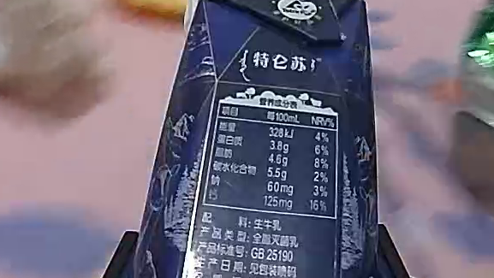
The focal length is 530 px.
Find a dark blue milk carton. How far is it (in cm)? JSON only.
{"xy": [262, 244], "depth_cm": 10.1}
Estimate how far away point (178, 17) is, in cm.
31.8
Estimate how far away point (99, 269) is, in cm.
20.3
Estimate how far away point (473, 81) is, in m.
0.249
